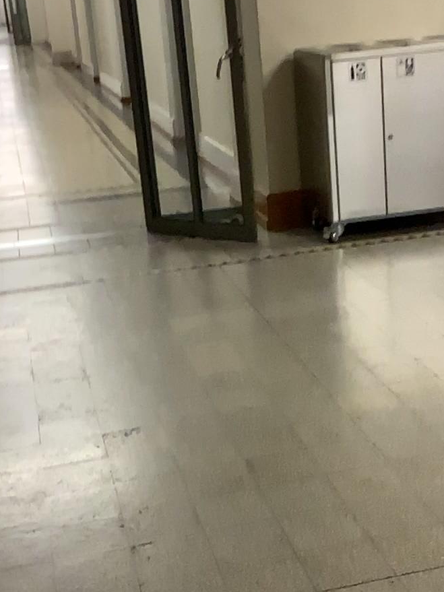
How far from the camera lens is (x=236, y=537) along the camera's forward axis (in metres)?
2.82

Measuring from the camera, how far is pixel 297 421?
11.5ft

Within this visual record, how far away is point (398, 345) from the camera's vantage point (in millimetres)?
4104

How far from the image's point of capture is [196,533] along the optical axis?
286 cm

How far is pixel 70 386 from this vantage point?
3998mm

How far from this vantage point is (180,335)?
4456mm

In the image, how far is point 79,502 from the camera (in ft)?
10.1
